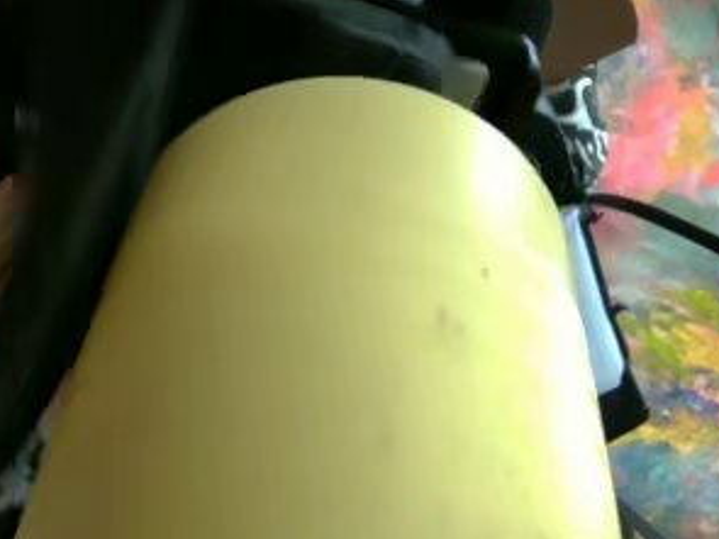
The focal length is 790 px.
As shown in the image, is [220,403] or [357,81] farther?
[357,81]

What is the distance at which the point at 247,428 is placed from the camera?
74mm

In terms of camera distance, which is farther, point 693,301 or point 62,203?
point 693,301

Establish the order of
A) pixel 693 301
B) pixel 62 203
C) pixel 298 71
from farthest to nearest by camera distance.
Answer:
pixel 693 301 → pixel 298 71 → pixel 62 203

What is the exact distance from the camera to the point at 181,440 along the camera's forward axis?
0.244ft

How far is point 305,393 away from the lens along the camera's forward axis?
2.99 inches

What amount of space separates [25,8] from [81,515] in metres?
0.091

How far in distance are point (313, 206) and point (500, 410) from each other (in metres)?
0.029

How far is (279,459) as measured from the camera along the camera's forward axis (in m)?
0.072

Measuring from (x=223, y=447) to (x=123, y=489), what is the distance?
0.034ft

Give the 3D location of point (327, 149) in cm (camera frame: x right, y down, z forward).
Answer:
(-0.4, -1.4, 9.1)

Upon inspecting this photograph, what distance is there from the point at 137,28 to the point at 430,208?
4.8 centimetres

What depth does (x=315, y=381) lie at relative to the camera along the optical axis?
0.077 metres

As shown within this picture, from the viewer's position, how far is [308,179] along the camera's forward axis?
0.088 meters

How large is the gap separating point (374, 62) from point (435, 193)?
38 mm

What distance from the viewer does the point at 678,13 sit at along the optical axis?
2.637 m

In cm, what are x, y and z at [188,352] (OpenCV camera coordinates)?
(-1.7, 0.8, 8.0)

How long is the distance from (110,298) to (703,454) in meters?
3.369

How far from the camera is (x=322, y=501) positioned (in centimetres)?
7.0

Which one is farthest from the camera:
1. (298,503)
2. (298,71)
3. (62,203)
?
(298,71)

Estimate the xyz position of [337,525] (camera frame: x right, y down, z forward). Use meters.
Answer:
(-0.002, 0.022, 0.069)

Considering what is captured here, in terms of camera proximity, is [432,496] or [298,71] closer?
[432,496]

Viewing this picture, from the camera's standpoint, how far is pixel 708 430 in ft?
10.067
